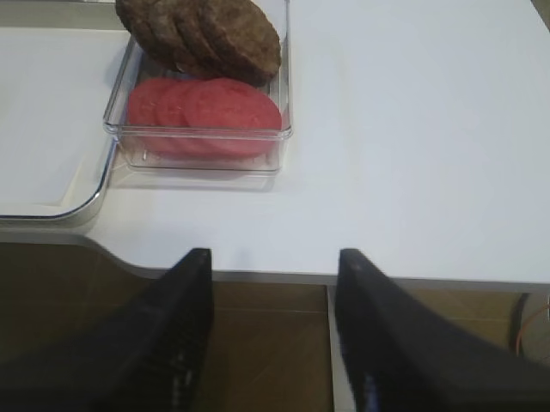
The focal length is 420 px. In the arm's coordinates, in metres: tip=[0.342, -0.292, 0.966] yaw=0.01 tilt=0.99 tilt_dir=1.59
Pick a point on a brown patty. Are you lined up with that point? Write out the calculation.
Brown patty: at (239, 33)
Going straight down, the gripper lands at: (278, 382)
Offset right in the picture ≈ -0.032 m
Offset up in the picture ≈ 0.264 m
Picture right, in the arm's axes = (cos(yaw), sin(yaw)) = (cos(0.01), sin(0.01)) = (1.000, 0.010)
Picture up, in the arm's axes = (-sin(yaw), cos(yaw)) = (-0.010, 1.000)
Move = offset right × picture right + offset up × picture up = -0.032 × (1.000, 0.010) + 0.264 × (-0.010, 1.000) = (-0.035, 0.264) m
New position = tip + move = (0.342, -0.292) + (-0.035, 0.264) = (0.307, -0.028) m
Distance to move = √((-0.035)² + 0.264²) = 0.266 m
Lined up (within 0.02 m)? 0.266 ≥ 0.02, so no
